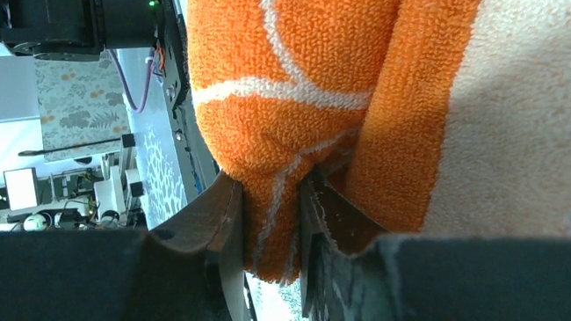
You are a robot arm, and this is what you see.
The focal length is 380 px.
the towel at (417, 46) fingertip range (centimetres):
7.5
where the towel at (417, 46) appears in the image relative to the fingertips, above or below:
above
